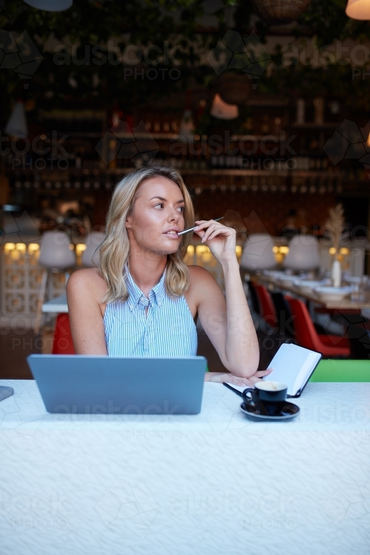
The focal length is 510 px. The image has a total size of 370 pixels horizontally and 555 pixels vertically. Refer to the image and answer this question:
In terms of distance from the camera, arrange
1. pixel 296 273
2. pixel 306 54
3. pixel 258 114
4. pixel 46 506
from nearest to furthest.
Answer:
pixel 46 506
pixel 296 273
pixel 306 54
pixel 258 114

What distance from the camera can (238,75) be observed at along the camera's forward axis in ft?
14.5

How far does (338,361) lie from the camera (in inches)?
56.4

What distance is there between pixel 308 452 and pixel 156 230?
0.82m

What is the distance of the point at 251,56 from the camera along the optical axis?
4.23 meters

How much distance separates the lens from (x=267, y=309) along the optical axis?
413 cm

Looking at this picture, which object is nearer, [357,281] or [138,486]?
[138,486]

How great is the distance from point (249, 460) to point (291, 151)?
744 centimetres

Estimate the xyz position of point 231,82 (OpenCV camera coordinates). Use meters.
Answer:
(0.40, -1.68, 4.38)

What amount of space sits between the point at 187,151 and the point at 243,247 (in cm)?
252

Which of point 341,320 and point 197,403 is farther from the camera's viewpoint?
point 341,320

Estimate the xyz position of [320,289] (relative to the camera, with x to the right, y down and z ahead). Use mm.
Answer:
(946, 83, 3547)

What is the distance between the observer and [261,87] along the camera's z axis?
455 centimetres

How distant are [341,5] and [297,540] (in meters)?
3.85

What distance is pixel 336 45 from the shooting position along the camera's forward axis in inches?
267

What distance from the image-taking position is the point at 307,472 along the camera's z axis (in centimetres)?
88

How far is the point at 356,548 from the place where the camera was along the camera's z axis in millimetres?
887

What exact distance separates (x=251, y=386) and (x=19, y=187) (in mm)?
7307

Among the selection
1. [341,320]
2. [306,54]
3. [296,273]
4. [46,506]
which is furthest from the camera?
[306,54]

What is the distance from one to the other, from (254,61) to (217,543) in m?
4.05

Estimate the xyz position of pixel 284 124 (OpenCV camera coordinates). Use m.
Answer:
(1.56, -2.38, 7.92)

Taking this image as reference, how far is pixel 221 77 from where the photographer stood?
4488mm

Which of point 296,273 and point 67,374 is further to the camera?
point 296,273
